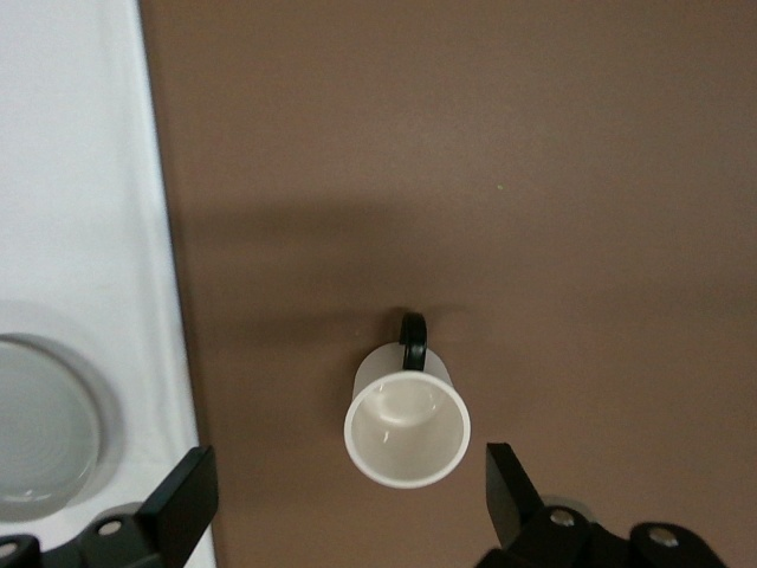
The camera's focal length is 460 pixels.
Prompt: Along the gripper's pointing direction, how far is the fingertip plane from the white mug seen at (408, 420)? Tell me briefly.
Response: Looks like 25.3 cm.

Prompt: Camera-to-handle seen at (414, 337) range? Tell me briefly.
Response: Estimated at 36.3 cm.

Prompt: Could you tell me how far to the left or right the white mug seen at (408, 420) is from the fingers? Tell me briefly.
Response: 3.8 cm right, roughly.

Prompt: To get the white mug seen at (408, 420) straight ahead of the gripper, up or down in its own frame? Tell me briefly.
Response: The gripper should go down.

